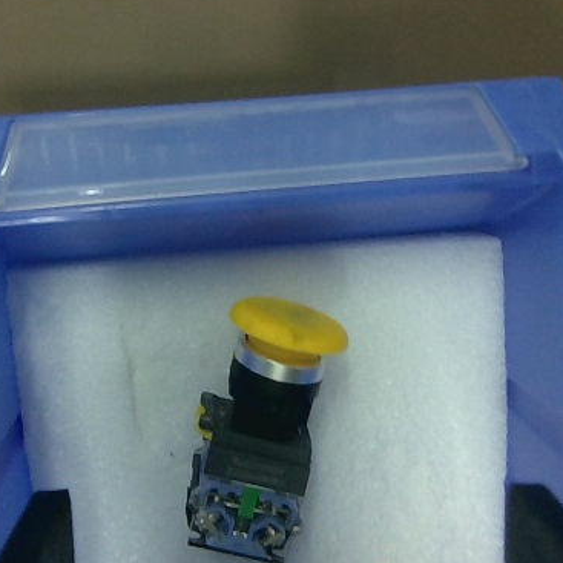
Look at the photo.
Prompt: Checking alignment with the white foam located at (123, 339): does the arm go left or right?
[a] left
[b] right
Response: [a]

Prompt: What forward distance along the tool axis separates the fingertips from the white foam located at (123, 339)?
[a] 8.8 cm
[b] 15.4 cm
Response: [a]

